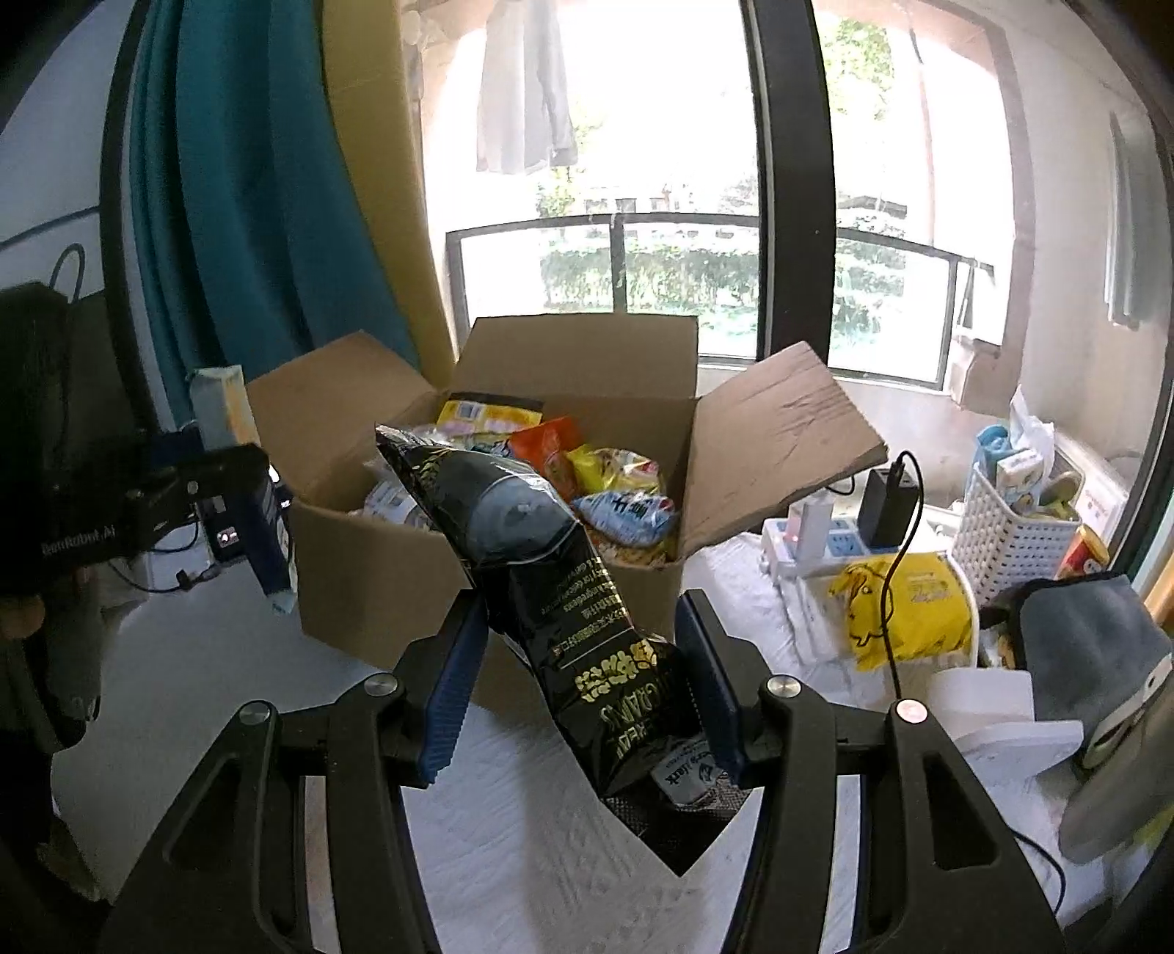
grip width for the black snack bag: 3 centimeters
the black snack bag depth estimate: 11 centimeters
